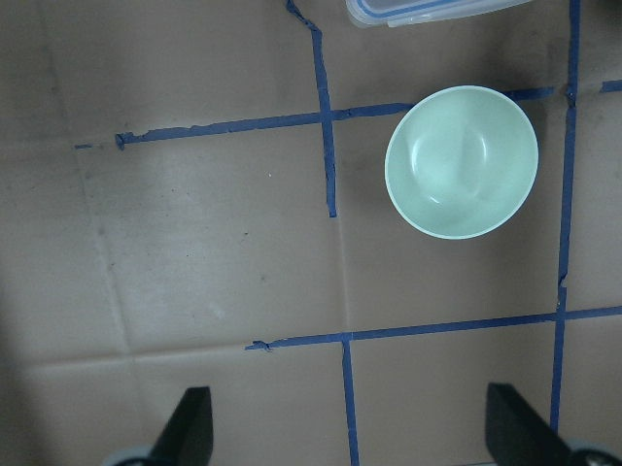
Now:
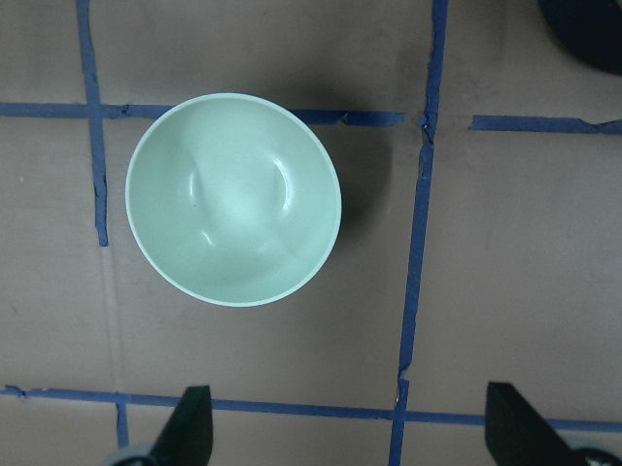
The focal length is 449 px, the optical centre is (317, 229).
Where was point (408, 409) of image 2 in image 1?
[567, 310]
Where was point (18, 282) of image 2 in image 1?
[266, 256]
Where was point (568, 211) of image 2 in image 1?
out of view
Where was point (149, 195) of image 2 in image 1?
[388, 169]
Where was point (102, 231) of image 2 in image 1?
[332, 206]
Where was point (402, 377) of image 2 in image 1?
[561, 285]
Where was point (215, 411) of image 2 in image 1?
[420, 335]
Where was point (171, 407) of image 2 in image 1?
[386, 337]
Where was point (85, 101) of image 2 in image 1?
[318, 110]
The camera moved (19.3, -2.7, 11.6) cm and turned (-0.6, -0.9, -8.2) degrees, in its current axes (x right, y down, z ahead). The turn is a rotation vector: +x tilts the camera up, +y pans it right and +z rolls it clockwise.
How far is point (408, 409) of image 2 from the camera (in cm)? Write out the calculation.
In image 1: (567, 310)
Lens distortion: small
With the camera's turn undone = (567, 310) rotated by (0.6, 0.9, 8.2) degrees = (562, 341)
Disparity in x = 562 − 408 = 154 px
Pixels from centre = 562 − 317 = 245 px
Depth = (focal length × move right − pixels from centre × move ahead) / disparity = (449 × 19.3 − 245 × 11.6) / 154 = (8665.7 − 2842) / 154 = 5823.7 / 154 = 37.8 cm
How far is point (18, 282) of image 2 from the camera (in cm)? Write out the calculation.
In image 1: (266, 256)
Lens distortion: small
With the camera's turn undone = (266, 256) rotated by (0.6, 0.9, 8.2) degrees = (270, 244)
Disparity in x = 270 − 18 = 252 px
Pixels from centre = 270 − 317 = -47 px
Depth = (focal length × move right − pixels from centre × move ahead) / disparity = (449 × 19.3 − (-47) × 11.6) / 252 = (8665.7 − (-545.2)) / 252 = 9210.9 / 252 = 36.6 cm
